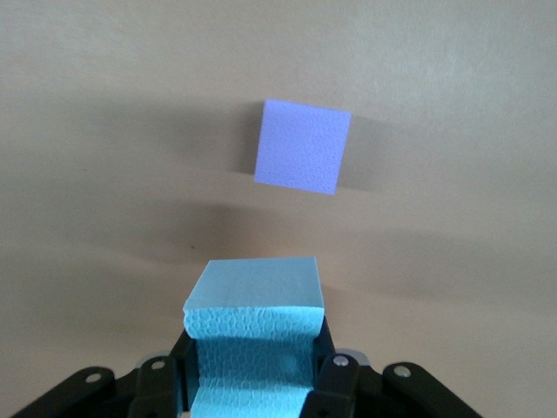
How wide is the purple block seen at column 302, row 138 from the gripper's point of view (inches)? 2.3 inches
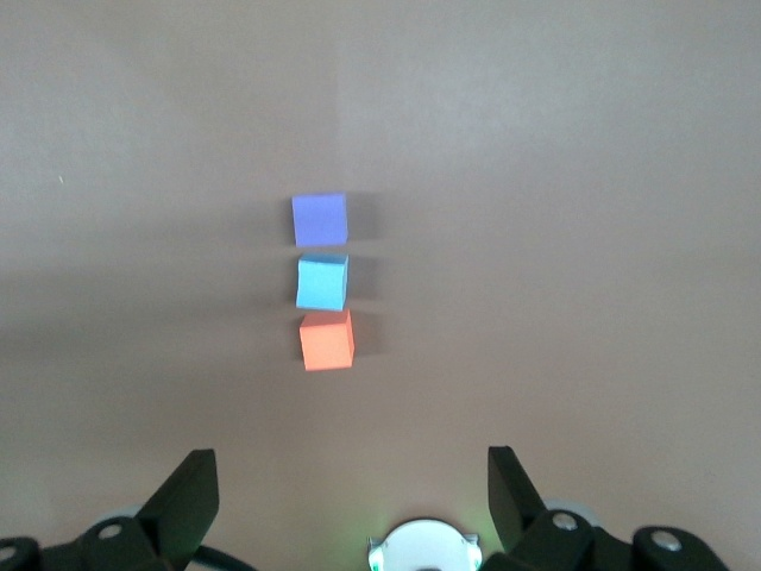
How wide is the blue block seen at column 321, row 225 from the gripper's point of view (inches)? 2.5 inches
